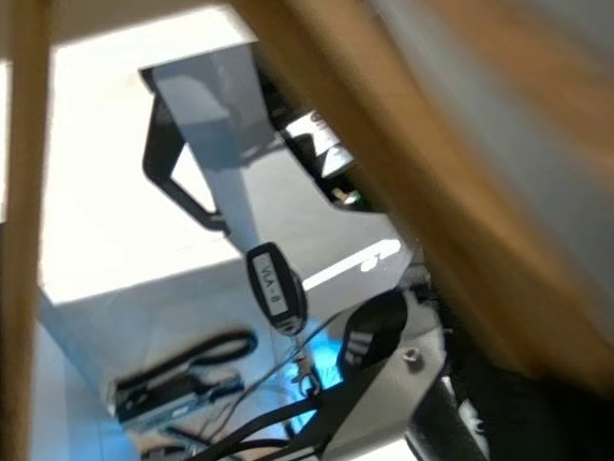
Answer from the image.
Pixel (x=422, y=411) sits 374 millimetres from the camera.
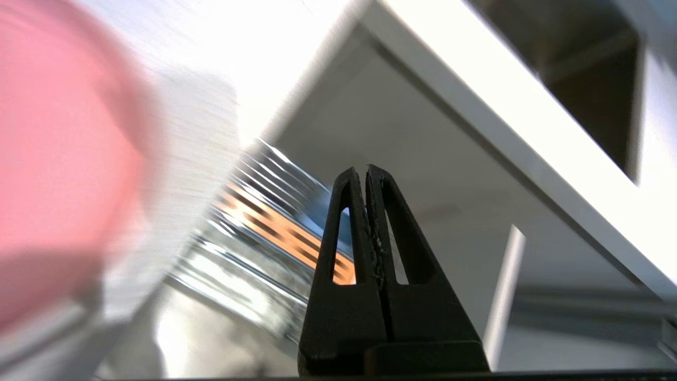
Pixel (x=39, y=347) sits 175 millimetres from the camera.
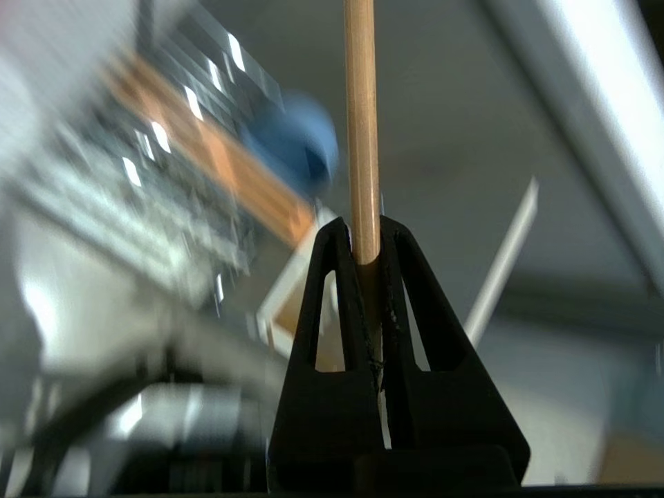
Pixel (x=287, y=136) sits 547 millimetres from the camera.
